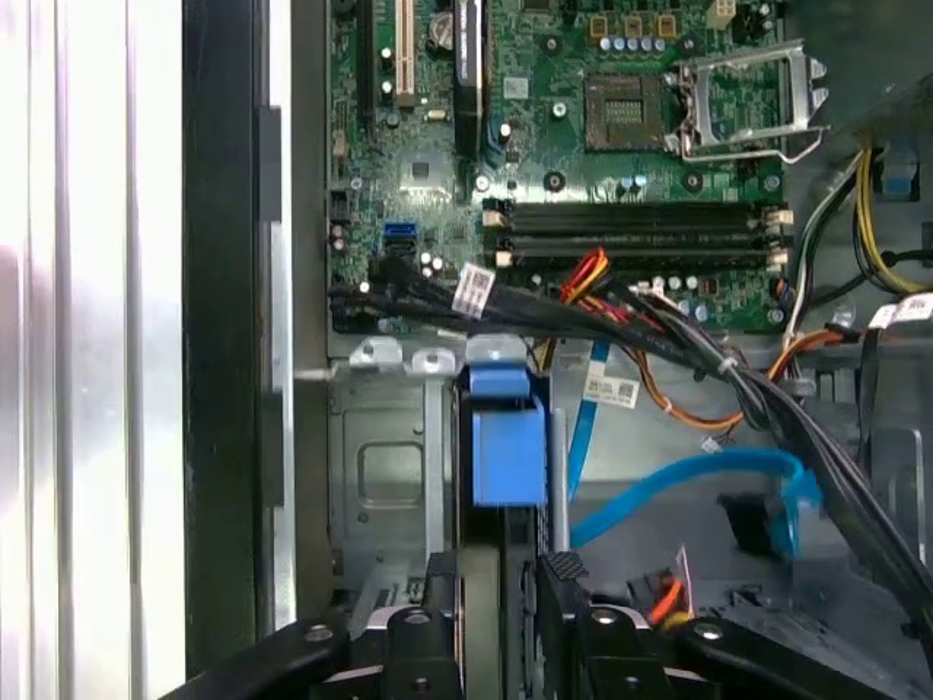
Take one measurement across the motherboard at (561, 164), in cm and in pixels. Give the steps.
Actual size ~ 24.3 cm
Endpoints: (330, 162), (782, 166)
Size in the image = sqrt((782 - 330)**2 + (166 - 162)**2) = 452 px
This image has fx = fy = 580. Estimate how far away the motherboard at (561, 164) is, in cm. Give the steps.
Distance from the camera = focal length * actual size / size in the image = 580 * 24.3 / 452 = 31.2 cm
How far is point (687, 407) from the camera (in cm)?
31.7
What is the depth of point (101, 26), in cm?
32.4
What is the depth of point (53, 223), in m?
0.321
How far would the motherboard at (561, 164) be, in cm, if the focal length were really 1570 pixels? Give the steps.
Distance from the camera = focal length * actual size / size in the image = 1570 * 24.3 / 452 = 84.4 cm
